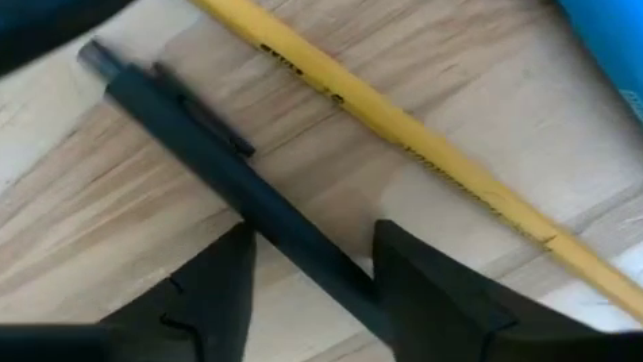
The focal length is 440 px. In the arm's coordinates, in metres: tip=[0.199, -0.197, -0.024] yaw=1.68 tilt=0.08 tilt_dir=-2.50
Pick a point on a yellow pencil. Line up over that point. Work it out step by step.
Yellow pencil: pixel (381, 124)
Going straight down, the gripper lands at: (315, 245)
Gap right in the picture ≈ 0.012 m
Gap up in the picture ≈ 0.033 m
Picture right, in the arm's axes = (cos(yaw), sin(yaw)) = (cos(1.68), sin(1.68)) = (-0.109, 0.994)
Picture up, in the arm's axes = (-sin(yaw), cos(yaw)) = (-0.994, -0.109)
Move = gap right × picture right + gap up × picture up = 0.012 × (-0.109, 0.994) + 0.033 × (-0.994, -0.109) = (-0.034, 0.008) m
New position = tip + move = (0.199, -0.197) + (-0.034, 0.008) = (0.165, -0.189) m
Length of the move = √((-0.034)² + 0.008²) = 0.035 m
Already lined up (within 0.02 m)? 0.035 ≥ 0.02, so no
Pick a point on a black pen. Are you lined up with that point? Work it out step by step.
Black pen: pixel (206, 151)
Going straight down, the gripper lands at: (315, 245)
Gap right in the picture ≈ -0.024 m
Gap up in the picture ≈ 0.028 m
Picture right, in the arm's axes = (cos(yaw), sin(yaw)) = (cos(1.68), sin(1.68)) = (-0.109, 0.994)
Picture up, in the arm's axes = (-sin(yaw), cos(yaw)) = (-0.994, -0.109)
Move = gap right × picture right + gap up × picture up = -0.024 × (-0.109, 0.994) + 0.028 × (-0.994, -0.109) = (-0.025, -0.027) m
New position = tip + move = (0.199, -0.197) + (-0.025, -0.027) = (0.174, -0.224) m
Length of the move = √((-0.025)² + (-0.027)²) = 0.037 m
Lined up (within 0.02 m)? 0.037 ≥ 0.02, so no
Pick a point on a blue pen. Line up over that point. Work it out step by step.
Blue pen: pixel (597, 4)
Going straight down, the gripper lands at: (315, 245)
Gap right in the picture ≈ 0.048 m
Gap up in the picture ≈ 0.056 m
Picture right, in the arm's axes = (cos(yaw), sin(yaw)) = (cos(1.68), sin(1.68)) = (-0.109, 0.994)
Picture up, in the arm's axes = (-sin(yaw), cos(yaw)) = (-0.994, -0.109)
Move = gap right × picture right + gap up × picture up = 0.048 × (-0.109, 0.994) + 0.056 × (-0.994, -0.109) = (-0.061, 0.042) m
New position = tip + move = (0.199, -0.197) + (-0.061, 0.042) = (0.138, -0.155) m
Length of the move = √((-0.061)² + 0.042²) = 0.074 m
Already lined up (within 0.02 m)? 0.074 ≥ 0.02, so no
